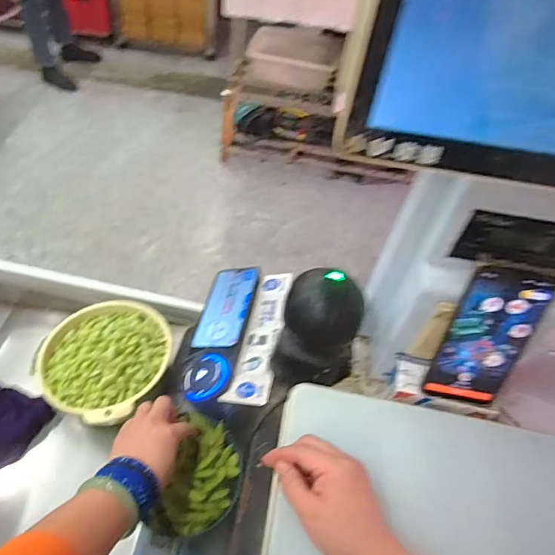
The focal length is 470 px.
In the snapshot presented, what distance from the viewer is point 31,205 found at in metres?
2.189

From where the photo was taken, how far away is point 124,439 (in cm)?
50.0

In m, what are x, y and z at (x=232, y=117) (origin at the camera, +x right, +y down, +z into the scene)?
(-0.245, -0.793, 2.502)

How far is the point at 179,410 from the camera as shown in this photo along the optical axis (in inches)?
24.73

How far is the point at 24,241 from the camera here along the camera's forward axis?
205.2 cm

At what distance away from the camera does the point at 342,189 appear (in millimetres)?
2492

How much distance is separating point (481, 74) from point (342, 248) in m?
2.088

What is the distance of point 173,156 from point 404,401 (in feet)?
7.526

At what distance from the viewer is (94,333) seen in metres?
0.695

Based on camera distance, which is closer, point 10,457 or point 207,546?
point 207,546

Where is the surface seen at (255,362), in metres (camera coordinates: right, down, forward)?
(-0.033, 0.118, 0.632)

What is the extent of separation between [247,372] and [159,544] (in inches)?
9.78

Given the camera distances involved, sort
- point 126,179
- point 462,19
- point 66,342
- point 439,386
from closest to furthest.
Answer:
point 462,19, point 439,386, point 66,342, point 126,179

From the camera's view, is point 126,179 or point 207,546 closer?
point 207,546

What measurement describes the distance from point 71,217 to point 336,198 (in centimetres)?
131.4

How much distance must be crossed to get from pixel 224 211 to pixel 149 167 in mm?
566

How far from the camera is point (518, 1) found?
33.3 centimetres

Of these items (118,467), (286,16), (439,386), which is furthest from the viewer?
(286,16)

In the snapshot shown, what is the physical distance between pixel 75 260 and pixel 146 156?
788 mm

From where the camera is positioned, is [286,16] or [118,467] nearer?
[118,467]

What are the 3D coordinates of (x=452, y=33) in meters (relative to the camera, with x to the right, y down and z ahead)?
(0.109, -0.154, 0.345)

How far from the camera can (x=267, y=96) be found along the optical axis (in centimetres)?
246.1

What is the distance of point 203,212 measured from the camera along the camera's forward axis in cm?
231.7
